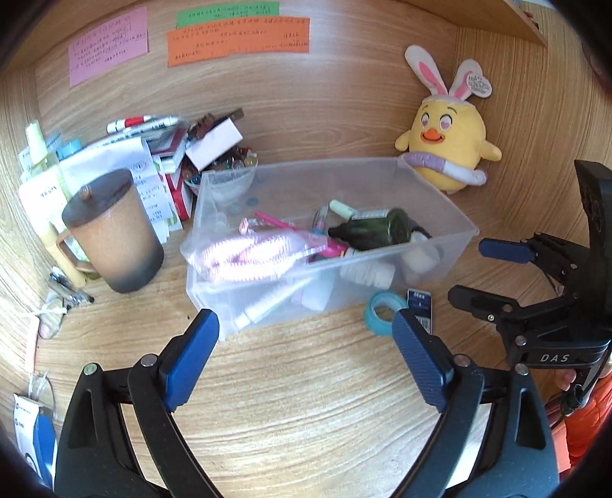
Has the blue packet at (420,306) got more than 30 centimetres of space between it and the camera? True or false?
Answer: False.
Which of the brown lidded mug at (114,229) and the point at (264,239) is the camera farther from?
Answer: The brown lidded mug at (114,229).
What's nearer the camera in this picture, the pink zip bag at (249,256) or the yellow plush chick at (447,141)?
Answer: The pink zip bag.
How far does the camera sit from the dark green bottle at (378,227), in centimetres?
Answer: 20.2 centimetres.
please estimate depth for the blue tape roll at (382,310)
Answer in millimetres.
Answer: 210 millimetres.
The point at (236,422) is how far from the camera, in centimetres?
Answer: 13.5 centimetres.
